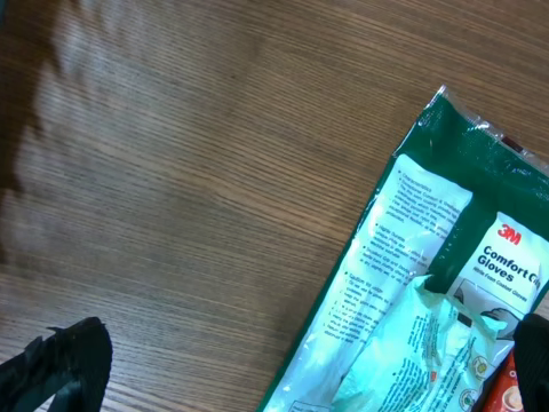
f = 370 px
Q: Say how far the tool tip is from the packet at <463, 184>. [cm] A rough figure will do. Tell me briefly.
A: 17 centimetres.
